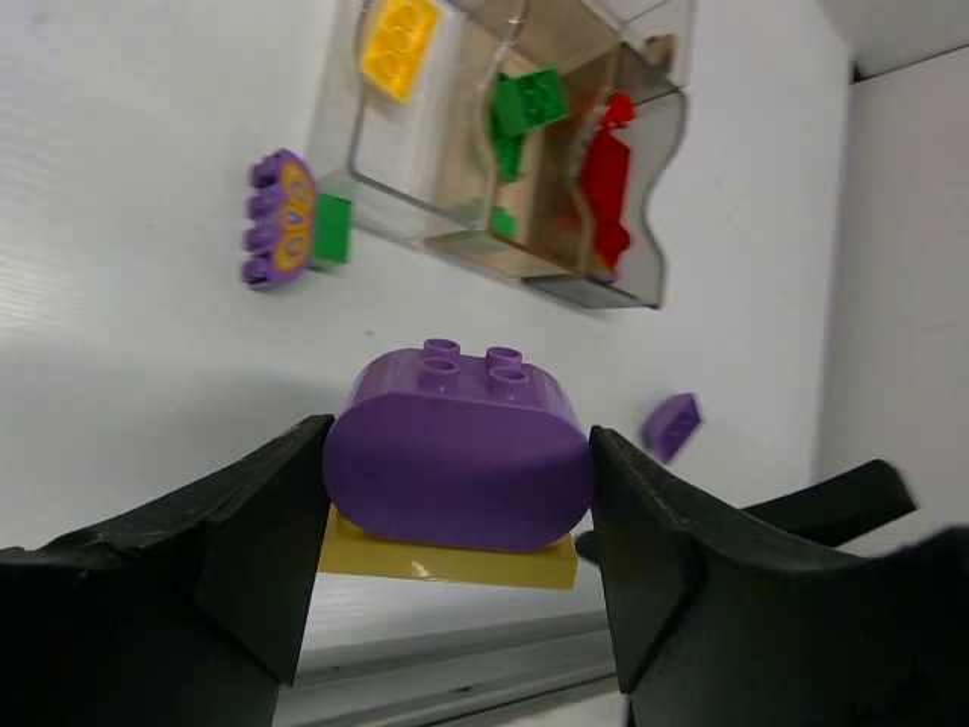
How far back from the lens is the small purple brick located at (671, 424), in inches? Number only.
19.5
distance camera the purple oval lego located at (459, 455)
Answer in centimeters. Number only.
12.9
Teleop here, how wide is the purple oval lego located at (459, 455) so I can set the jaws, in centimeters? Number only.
5.7
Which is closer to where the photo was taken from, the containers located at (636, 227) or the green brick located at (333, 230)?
green brick
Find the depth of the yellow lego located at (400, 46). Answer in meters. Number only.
0.319
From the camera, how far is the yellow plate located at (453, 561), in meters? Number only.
0.141
